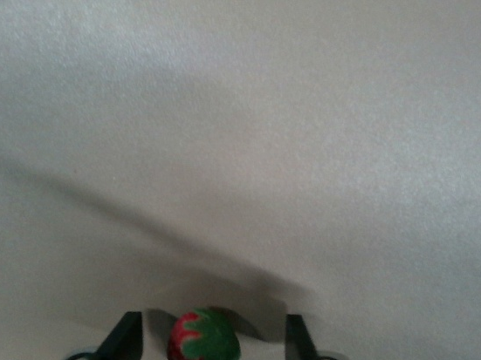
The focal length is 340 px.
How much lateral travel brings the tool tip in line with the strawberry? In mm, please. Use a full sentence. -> Seen from the wrist camera, the strawberry is offset from the fingertips by 2 mm left.
